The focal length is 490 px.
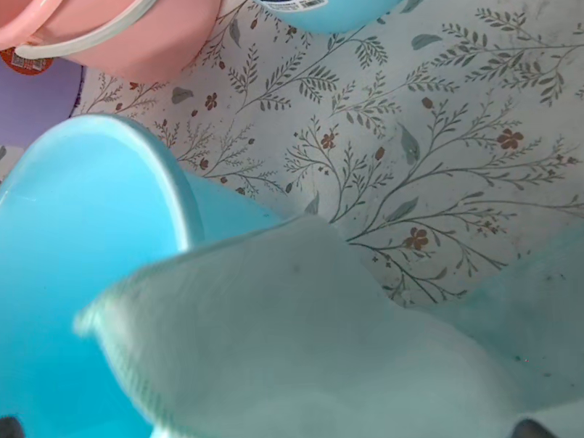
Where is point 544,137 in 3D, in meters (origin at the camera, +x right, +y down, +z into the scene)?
(0.167, -0.052, 0.329)

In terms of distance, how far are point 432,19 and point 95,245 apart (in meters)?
0.305

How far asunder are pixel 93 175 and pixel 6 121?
1.014 feet

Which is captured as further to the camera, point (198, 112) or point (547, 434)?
point (198, 112)

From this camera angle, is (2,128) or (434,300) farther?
(2,128)

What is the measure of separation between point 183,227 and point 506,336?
0.218 meters

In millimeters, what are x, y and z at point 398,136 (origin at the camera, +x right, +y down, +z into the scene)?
(82, -62, 382)

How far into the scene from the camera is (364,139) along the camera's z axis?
396mm

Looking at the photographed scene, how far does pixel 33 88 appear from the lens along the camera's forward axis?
53.8cm

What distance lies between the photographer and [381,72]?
1.297 feet

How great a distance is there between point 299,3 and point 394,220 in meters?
0.166

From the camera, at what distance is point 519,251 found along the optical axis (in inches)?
13.00

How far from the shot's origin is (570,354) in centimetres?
30.0

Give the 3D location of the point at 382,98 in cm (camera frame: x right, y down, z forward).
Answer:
(7.2, -9.2, 39.2)

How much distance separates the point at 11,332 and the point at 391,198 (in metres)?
0.289

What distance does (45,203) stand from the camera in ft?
1.108

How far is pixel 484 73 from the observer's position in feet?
1.160

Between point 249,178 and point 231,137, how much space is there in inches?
1.85

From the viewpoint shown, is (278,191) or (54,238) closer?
(54,238)

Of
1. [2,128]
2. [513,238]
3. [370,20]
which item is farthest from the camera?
[2,128]

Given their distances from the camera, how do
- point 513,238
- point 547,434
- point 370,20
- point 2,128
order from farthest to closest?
point 2,128
point 370,20
point 513,238
point 547,434

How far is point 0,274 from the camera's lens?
34.1 centimetres

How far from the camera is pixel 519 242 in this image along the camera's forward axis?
0.331m
